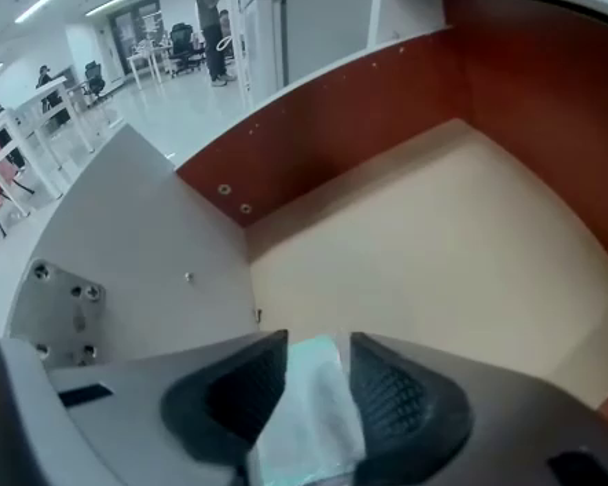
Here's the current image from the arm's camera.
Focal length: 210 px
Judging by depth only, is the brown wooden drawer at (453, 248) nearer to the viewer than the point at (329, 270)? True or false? True
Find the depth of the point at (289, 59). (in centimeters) Looks like 35.9 cm.
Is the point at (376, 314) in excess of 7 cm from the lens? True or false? True
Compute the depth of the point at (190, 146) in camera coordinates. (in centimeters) Close to 135.1 cm.
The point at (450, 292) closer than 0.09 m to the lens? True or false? False
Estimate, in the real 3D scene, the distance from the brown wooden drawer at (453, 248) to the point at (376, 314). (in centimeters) Somewhere around 7.5 cm.
